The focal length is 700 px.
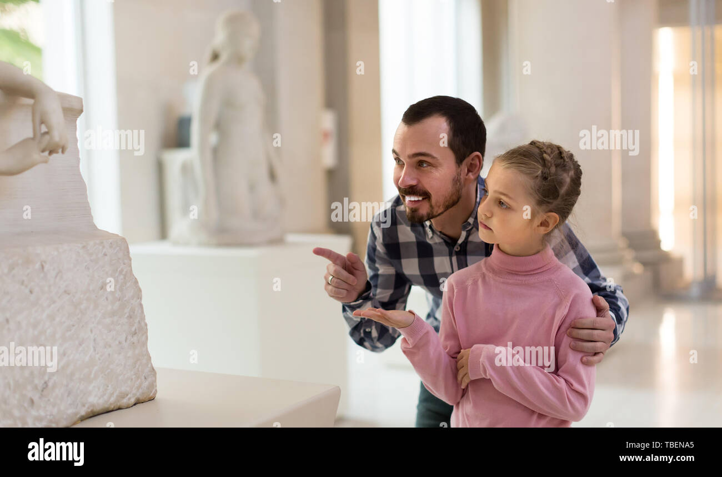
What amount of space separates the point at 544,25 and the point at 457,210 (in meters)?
5.49

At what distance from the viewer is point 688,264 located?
9.98 m

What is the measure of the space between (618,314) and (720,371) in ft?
12.2

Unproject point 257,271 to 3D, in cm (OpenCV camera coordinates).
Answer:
(-55, 18, 373)

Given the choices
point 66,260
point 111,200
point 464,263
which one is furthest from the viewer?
point 111,200

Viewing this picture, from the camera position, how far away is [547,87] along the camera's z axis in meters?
7.02

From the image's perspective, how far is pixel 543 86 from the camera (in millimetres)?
7027

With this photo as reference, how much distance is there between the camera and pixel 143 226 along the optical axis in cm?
522

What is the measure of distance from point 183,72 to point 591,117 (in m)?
4.01

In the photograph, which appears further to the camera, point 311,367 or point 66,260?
point 311,367

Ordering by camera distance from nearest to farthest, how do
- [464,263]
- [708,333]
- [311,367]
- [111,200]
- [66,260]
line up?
[66,260], [464,263], [311,367], [111,200], [708,333]

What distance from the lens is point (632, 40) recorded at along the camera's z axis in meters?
8.96

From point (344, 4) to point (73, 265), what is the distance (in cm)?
632

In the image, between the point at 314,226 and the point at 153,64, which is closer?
the point at 153,64

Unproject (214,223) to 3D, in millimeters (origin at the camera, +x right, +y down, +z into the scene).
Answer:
(-885, -91, 4219)

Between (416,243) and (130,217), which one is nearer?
(416,243)

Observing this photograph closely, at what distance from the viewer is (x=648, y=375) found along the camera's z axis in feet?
16.2

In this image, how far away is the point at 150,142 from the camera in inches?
208

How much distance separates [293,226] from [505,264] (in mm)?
5428

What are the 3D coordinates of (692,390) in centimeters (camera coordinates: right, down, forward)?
(215, 98, 452)

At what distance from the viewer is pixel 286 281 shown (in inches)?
154

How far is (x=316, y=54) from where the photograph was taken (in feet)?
23.2

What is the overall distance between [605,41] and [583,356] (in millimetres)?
6155
